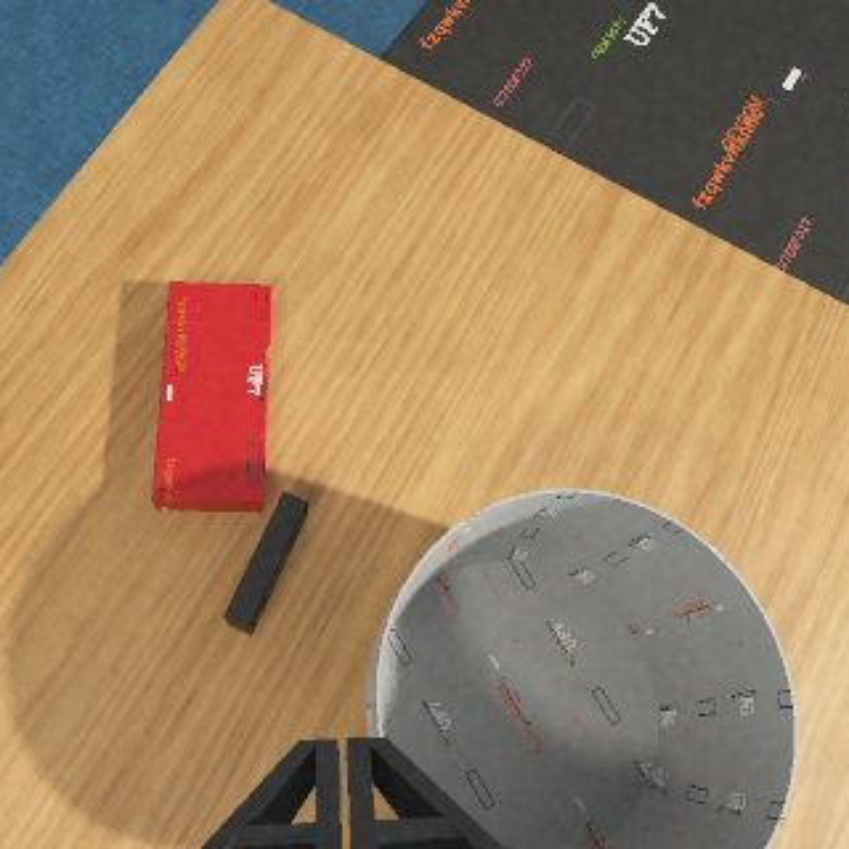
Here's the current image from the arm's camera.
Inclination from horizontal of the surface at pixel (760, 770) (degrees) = 89
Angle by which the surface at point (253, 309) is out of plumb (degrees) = 90
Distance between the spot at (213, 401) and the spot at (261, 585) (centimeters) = 8
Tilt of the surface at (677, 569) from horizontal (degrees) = 89
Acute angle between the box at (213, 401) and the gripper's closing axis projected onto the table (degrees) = 87
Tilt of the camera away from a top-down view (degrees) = 19
